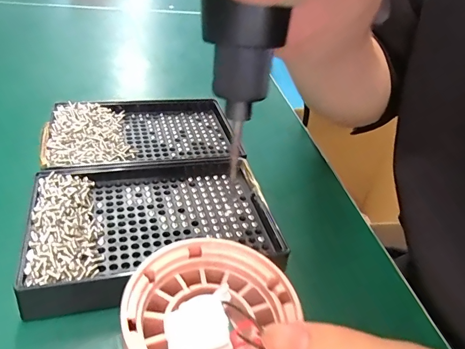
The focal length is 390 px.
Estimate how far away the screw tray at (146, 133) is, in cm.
29.8
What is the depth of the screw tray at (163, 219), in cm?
23.1
